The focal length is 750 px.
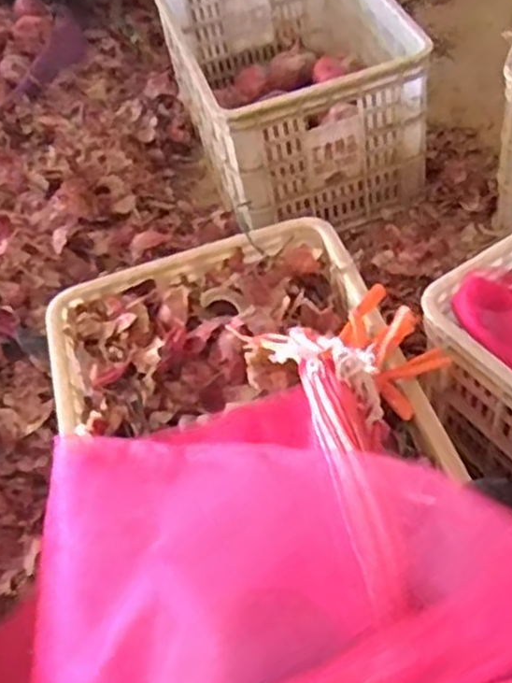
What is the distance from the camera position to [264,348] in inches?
30.51

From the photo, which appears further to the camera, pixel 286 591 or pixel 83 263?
pixel 83 263

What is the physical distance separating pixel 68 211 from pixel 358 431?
0.866m

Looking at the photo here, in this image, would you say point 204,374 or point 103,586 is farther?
point 204,374

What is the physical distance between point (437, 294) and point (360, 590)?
438mm

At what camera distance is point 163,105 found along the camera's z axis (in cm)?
161.9

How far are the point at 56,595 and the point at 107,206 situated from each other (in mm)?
863

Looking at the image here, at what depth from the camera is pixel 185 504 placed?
0.620 m

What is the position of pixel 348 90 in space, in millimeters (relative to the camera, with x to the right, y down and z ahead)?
(145, -393, 1188)

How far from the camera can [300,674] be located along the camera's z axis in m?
0.435

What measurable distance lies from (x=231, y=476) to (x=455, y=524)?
0.730 ft

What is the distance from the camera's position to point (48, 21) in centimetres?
180.2

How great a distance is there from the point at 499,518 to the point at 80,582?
1.268 ft

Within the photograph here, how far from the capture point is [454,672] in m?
0.392

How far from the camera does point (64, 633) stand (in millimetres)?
646

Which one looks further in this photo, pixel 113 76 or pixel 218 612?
pixel 113 76

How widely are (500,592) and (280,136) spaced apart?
3.049ft

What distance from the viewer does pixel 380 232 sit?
1.330 m

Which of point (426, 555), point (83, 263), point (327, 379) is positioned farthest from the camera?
point (83, 263)

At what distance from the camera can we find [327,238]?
928mm

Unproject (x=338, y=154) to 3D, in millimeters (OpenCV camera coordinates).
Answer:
(137, -309, 1251)

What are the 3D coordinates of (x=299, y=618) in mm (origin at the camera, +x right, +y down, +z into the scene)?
(27, 174, 466)

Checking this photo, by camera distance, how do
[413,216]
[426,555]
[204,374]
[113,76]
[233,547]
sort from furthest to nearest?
[113,76], [413,216], [204,374], [233,547], [426,555]
